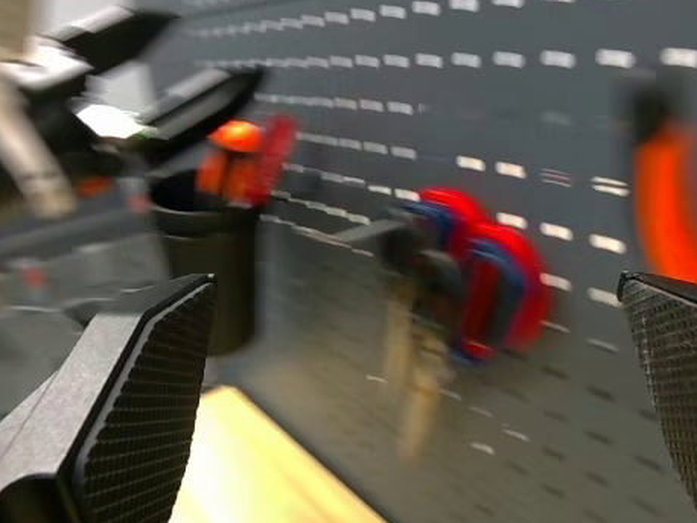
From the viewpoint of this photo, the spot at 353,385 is four hundred forty-nine millimetres away.
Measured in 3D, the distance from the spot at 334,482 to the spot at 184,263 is two hundred sixty-three millimetres.
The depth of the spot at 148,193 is three hundred sixty-nine millimetres.
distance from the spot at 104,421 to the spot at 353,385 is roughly three hundred ninety-three millimetres
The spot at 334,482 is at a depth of five hundred twenty-two millimetres.
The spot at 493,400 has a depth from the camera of three hundred twenty-two millimetres.
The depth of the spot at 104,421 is sixty-five millimetres.
